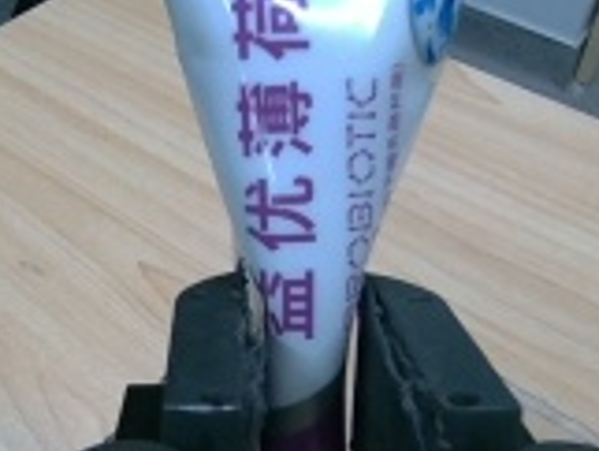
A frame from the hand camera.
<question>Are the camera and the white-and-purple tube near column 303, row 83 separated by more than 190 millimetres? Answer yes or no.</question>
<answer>no</answer>
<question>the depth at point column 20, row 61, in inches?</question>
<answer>~14.6 inches</answer>
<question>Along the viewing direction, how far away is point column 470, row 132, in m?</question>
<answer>~0.348 metres</answer>
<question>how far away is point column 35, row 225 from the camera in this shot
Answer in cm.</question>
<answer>~29.6 centimetres</answer>
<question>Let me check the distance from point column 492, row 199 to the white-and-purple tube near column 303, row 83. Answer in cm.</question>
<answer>~25.0 centimetres</answer>
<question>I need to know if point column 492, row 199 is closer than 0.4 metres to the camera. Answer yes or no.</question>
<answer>yes</answer>
